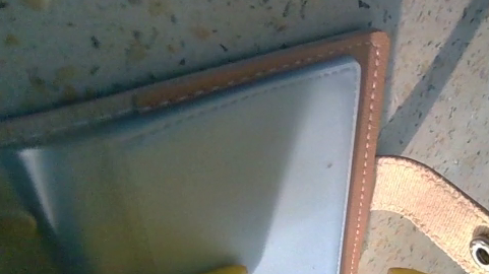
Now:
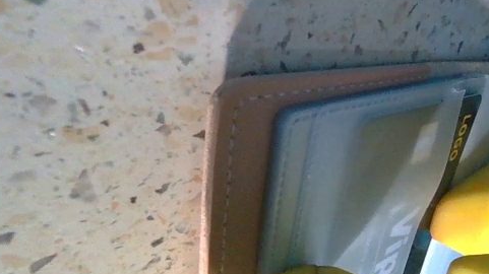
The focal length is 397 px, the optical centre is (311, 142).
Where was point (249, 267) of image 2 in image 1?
moved
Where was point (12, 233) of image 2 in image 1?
out of view
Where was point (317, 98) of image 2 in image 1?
moved
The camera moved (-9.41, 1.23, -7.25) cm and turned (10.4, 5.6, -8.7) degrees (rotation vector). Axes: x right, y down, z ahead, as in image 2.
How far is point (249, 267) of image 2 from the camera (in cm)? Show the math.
Same point in image 1: it moved, so can't triangulate
Depth by eye ≈ 8.2 cm
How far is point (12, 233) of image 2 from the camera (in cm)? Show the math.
Same point in image 1: out of view, so can't triangulate
Depth by eye ≈ 5.4 cm
